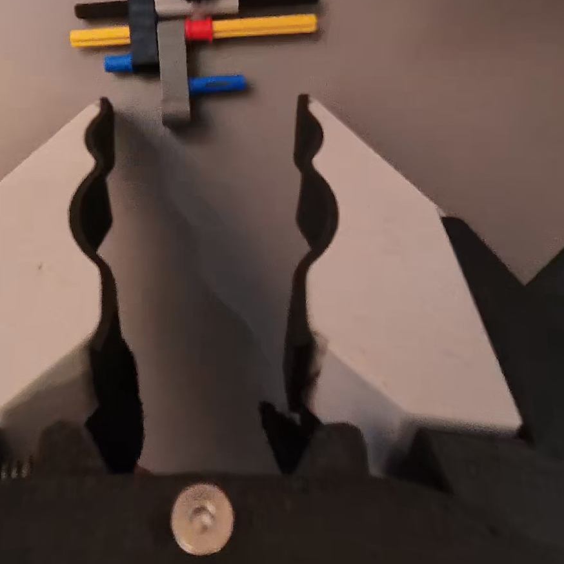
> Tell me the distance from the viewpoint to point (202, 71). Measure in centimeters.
Roughly 14.5cm.
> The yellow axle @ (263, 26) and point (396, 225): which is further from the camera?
The yellow axle @ (263, 26).
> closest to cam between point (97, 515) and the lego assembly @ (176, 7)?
Point (97, 515).
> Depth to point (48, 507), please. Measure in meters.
Roughly 0.054m.
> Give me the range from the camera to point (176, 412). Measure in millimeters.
Roughly 167mm.
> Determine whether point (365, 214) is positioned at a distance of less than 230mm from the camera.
Yes.
